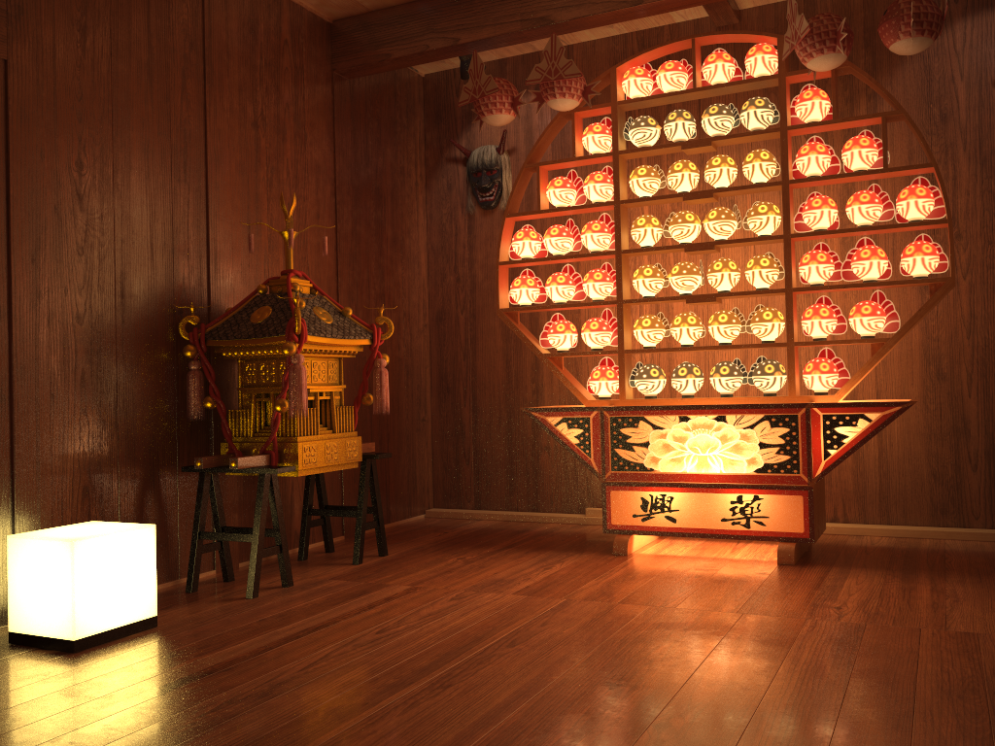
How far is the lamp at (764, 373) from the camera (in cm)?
357.3
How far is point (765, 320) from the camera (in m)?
3.503
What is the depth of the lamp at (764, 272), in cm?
358.7
